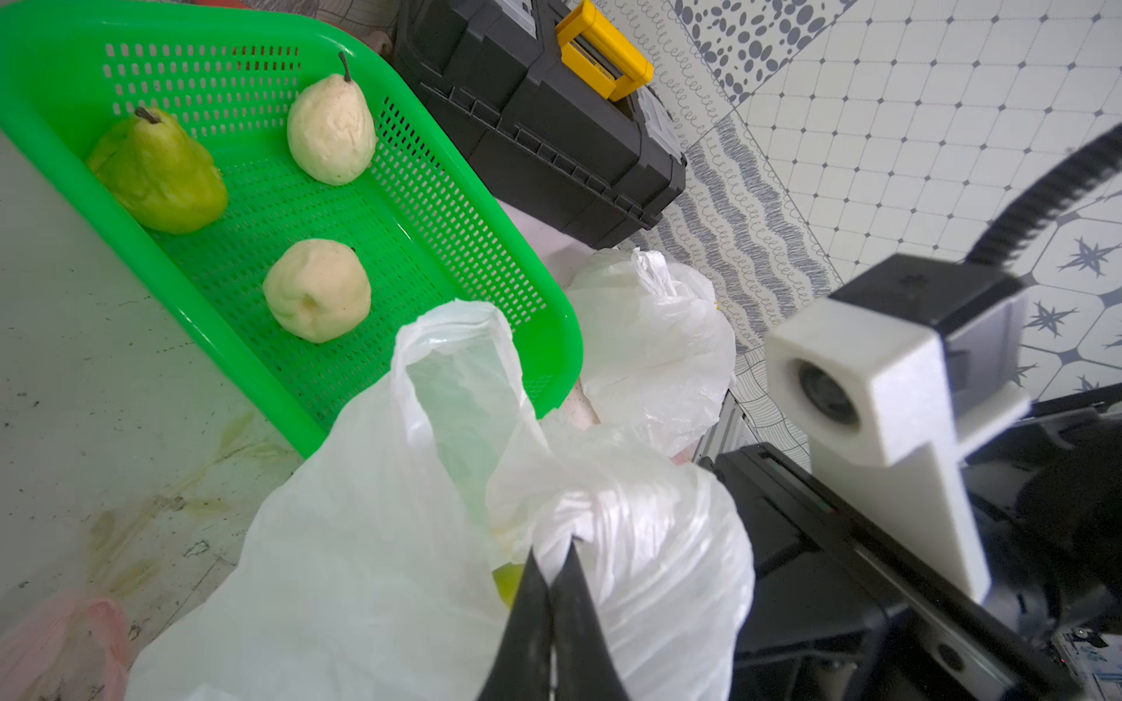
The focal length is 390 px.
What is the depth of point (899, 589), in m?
0.11
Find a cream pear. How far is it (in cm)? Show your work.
Location: (331, 129)
Opposite edges: (287, 139), (368, 108)
Apparent size = √((368 − 287)² + (139 − 108)²) = 87 px
True size ≈ 7.3 cm
Depth = focal length × true size / apparent size = 390 × 7.3 / 87 = 32.7 cm
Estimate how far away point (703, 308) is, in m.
0.48
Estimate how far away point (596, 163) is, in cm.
51.9
